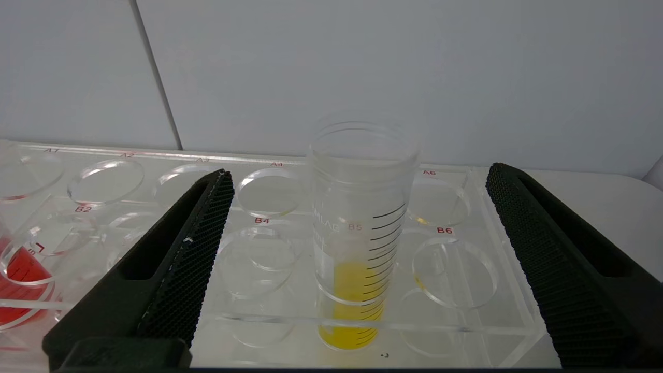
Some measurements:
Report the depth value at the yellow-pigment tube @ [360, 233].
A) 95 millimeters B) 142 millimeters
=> A) 95 millimeters
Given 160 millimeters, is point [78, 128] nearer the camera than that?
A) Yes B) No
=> B) No
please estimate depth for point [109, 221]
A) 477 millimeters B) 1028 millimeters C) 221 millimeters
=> C) 221 millimeters
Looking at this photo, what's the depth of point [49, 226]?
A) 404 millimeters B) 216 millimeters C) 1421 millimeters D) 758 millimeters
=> B) 216 millimeters
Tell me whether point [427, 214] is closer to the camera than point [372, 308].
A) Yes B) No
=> B) No
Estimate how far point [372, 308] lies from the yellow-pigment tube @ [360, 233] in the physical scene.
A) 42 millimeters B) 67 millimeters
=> A) 42 millimeters
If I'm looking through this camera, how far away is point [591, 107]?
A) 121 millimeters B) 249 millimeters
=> B) 249 millimeters
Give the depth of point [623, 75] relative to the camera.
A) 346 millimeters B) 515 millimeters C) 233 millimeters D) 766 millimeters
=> C) 233 millimeters
